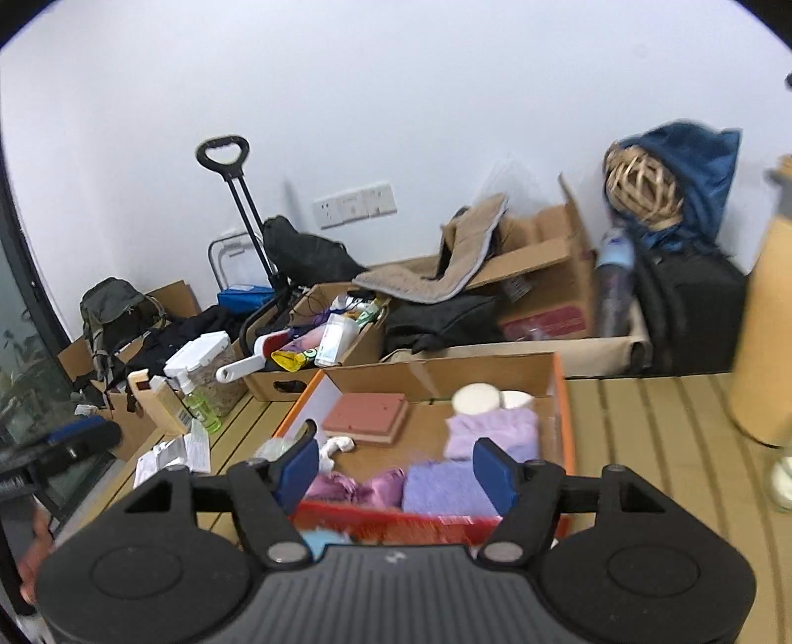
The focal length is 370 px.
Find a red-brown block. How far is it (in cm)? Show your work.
Location: (367, 414)
Opposite edges: (325, 417), (406, 419)
Size in the image = √((406 − 325)² + (419 − 417)²) = 81 px
Actual size ≈ 11.0 cm
Depth = focal length × actual size / size in the image = 370 × 11.0 / 81 = 50.2 cm
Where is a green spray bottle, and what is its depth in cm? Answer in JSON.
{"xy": [198, 402], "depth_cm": 56.9}
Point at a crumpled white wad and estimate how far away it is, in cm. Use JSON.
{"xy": [337, 446], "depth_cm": 46.5}
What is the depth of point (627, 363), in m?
0.454
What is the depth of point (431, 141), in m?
0.832
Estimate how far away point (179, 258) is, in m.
1.282
